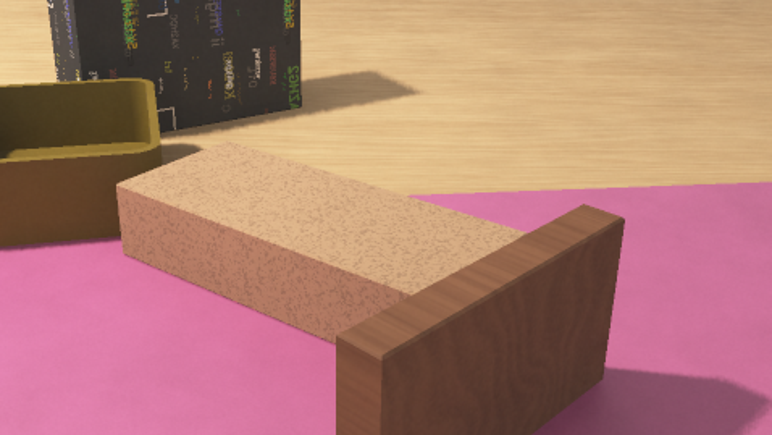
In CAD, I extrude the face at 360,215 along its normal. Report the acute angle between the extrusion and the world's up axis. 0 deg
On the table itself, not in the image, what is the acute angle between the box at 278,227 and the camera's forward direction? 55 deg
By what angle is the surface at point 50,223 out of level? 90 deg
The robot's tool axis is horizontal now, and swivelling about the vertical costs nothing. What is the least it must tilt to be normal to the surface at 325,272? 1 deg
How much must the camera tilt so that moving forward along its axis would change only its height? 65 deg
